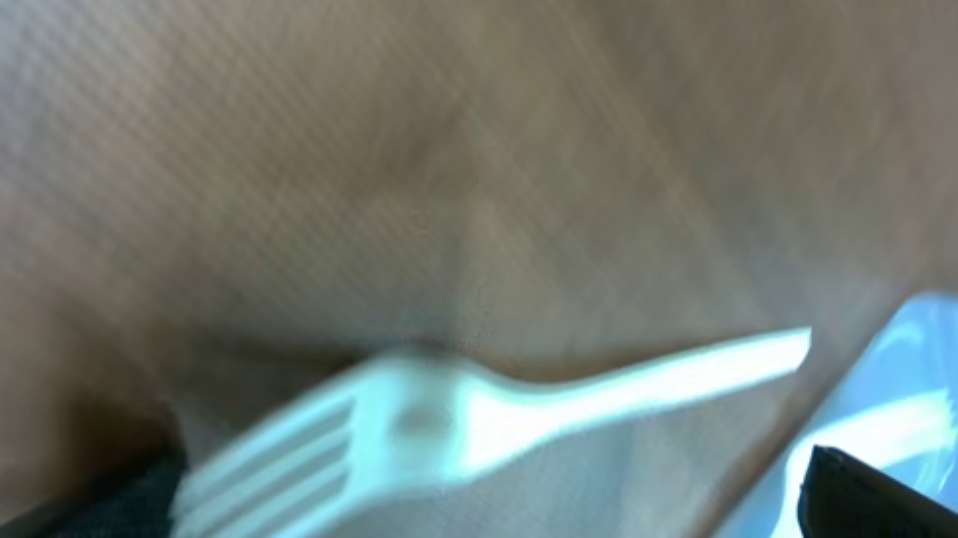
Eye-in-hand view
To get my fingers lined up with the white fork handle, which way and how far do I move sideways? About 2.0 inches right, I think.
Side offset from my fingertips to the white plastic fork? Looks like 0.5 inches left.
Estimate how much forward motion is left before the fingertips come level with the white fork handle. Approximately 2.4 inches.
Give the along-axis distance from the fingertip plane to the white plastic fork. Estimated 0.9 inches.
